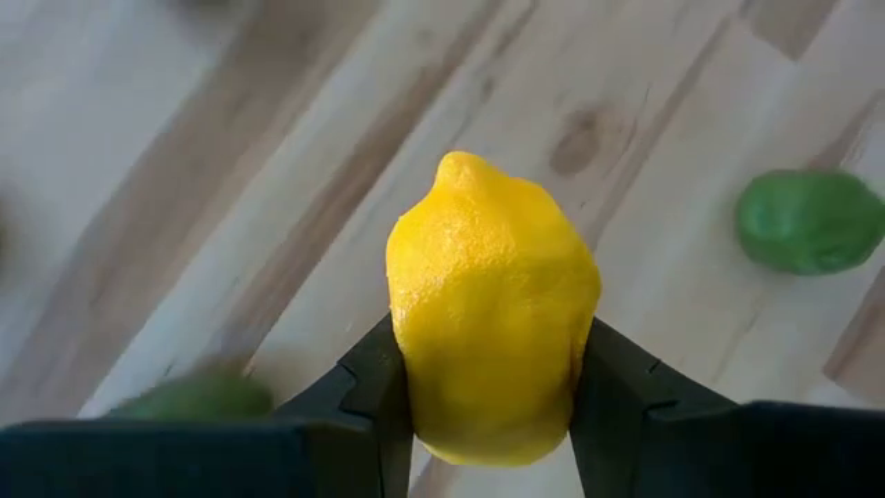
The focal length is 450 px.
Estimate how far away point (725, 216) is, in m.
0.209
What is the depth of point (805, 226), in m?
0.175
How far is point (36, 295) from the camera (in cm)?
18.2
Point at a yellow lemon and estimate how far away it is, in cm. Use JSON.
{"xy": [492, 305], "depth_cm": 7.6}
